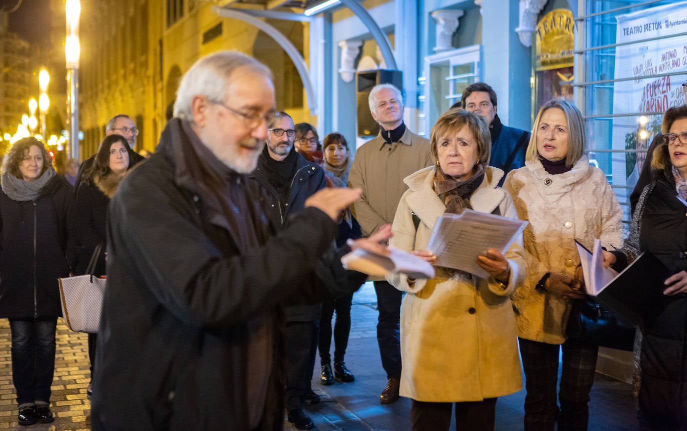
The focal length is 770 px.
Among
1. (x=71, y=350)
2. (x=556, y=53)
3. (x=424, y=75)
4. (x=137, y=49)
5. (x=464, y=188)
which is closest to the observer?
(x=464, y=188)

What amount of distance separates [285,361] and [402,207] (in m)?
1.57

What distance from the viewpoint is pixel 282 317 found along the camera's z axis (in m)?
2.41

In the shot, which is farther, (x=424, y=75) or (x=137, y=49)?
(x=137, y=49)

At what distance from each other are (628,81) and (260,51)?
48.9 ft

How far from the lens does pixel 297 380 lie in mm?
5266

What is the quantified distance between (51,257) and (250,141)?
4.10 m

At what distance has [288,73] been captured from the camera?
65.0 ft

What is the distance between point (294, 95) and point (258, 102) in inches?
691

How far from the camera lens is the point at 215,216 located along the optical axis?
2092mm

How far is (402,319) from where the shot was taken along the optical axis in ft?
12.5

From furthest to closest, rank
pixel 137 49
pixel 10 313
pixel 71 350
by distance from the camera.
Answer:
1. pixel 137 49
2. pixel 71 350
3. pixel 10 313

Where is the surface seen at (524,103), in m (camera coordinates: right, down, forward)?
(2.36, -1.46, 10.04)

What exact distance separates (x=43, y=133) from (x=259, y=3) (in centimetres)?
1120

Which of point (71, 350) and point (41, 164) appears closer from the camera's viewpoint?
point (41, 164)

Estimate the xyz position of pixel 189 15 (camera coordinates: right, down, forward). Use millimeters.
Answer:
(-5509, -7148, 27578)

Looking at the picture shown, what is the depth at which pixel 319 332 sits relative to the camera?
19.7 feet

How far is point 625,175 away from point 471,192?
3309mm

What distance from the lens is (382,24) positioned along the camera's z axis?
1374cm

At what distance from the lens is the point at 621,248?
13.5ft

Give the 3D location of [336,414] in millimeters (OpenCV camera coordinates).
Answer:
(-52, 1417, 5496)

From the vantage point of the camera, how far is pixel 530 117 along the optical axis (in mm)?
10102

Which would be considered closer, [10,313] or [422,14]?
[10,313]
